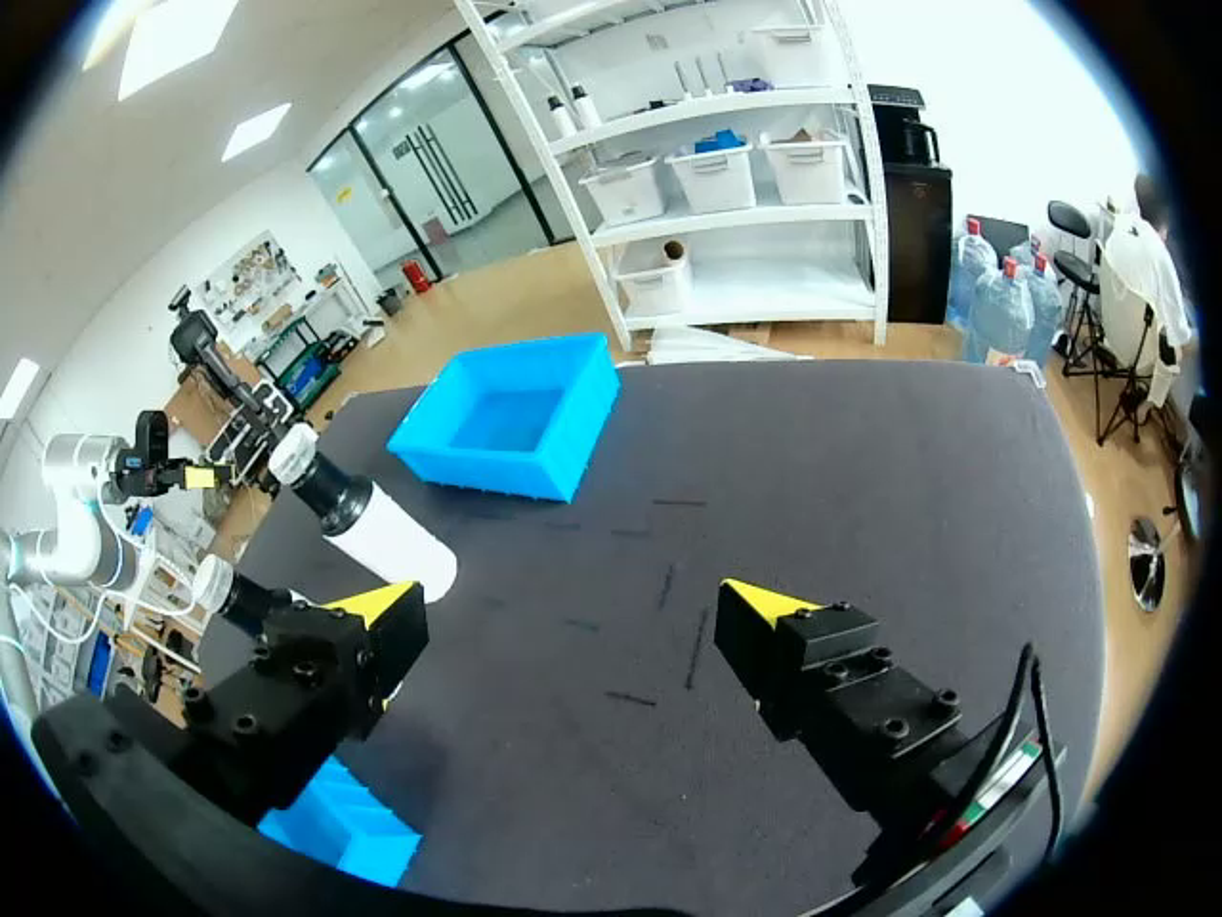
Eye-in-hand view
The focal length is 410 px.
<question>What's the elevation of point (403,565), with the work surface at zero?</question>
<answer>Its height is 0.061 m.</answer>
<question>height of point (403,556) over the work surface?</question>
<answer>It's 0.067 m up.</answer>
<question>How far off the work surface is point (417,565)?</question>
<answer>Its height is 0.049 m.</answer>
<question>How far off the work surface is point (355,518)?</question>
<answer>Its height is 0.125 m.</answer>
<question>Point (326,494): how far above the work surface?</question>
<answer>It's 0.153 m up.</answer>
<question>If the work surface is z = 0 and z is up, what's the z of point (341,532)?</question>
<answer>Its height is 0.126 m.</answer>
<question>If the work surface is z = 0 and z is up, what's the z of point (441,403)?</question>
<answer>Its height is 0.050 m.</answer>
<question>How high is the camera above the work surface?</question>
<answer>It's 0.278 m up.</answer>
